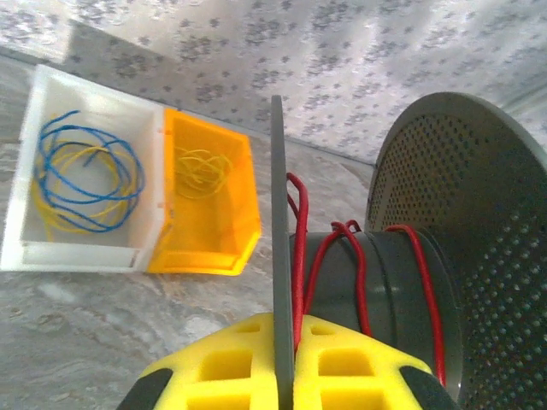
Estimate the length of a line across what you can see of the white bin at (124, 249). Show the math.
Real size ~ 18.6 cm
Opposite edges: (76, 270), (107, 87)
Size in pixels = sqrt((107 - 76)**2 + (270 - 87)**2) = 186 px
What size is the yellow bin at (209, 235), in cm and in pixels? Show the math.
Real size ~ 18.2 cm
Opposite edges: (201, 273), (217, 127)
Size in pixels = sqrt((217 - 201)**2 + (273 - 127)**2) = 147 px
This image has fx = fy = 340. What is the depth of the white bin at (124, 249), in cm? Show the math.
Distance = focal length * real size / size in pixels = 340 * 18.6 / 186 = 34.0 cm
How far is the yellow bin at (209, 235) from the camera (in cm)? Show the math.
Distance = focal length * real size / size in pixels = 340 * 18.2 / 147 = 42.1 cm
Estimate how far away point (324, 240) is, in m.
0.124
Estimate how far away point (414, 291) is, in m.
0.118
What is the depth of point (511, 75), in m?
0.613
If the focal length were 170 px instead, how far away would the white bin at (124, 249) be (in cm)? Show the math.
Distance = focal length * real size / size in pixels = 170 * 18.6 / 186 = 17.0 cm
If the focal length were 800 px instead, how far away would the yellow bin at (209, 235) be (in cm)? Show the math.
Distance = focal length * real size / size in pixels = 800 * 18.2 / 147 = 99.0 cm
